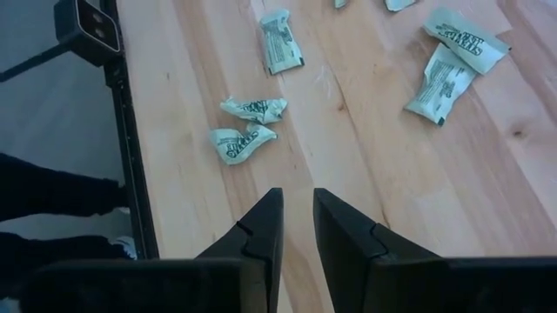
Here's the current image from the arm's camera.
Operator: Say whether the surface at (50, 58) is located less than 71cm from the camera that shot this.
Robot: No
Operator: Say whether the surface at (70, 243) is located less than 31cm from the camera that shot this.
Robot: No
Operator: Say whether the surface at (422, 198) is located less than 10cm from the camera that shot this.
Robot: No
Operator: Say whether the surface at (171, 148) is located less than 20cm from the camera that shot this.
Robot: No
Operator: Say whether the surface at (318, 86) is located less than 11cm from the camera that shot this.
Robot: No
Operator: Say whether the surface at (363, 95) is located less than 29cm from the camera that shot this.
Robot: Yes
